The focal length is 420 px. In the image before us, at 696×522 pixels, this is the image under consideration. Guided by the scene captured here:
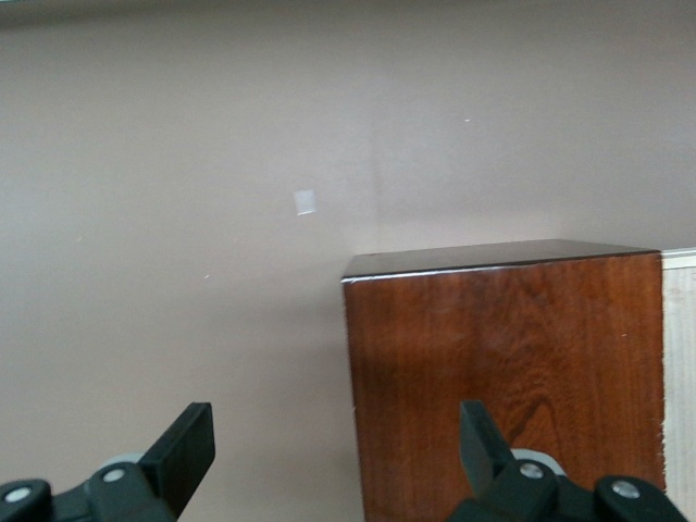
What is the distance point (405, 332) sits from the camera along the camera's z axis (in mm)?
346

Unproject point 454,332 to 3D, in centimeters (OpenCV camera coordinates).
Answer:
(8.4, 5.4, 34.4)

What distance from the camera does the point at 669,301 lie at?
413mm

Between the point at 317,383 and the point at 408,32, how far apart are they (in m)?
0.470

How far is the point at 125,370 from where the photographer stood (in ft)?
1.932

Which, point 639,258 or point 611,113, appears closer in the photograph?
point 639,258

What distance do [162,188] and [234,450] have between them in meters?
0.376

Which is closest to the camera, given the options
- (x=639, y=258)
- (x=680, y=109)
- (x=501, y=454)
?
(x=501, y=454)

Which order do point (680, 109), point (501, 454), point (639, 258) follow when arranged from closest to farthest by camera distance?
point (501, 454)
point (639, 258)
point (680, 109)

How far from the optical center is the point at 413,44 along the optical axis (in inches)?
20.57

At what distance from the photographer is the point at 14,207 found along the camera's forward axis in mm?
574

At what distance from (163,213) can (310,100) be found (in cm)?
24.6

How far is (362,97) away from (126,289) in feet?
1.342

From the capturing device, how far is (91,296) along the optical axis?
580 mm

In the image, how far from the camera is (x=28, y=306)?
587 mm

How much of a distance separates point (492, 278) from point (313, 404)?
342mm

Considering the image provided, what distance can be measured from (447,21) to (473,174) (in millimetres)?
191

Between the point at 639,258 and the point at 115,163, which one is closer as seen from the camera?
the point at 639,258

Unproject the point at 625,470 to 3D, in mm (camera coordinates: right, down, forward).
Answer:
(230, 172, 350)

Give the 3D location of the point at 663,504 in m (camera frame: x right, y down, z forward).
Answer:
(0.068, 0.052, 0.091)

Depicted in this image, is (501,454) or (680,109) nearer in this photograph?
(501,454)

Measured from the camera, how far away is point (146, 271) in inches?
22.54

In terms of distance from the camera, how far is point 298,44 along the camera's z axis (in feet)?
1.739
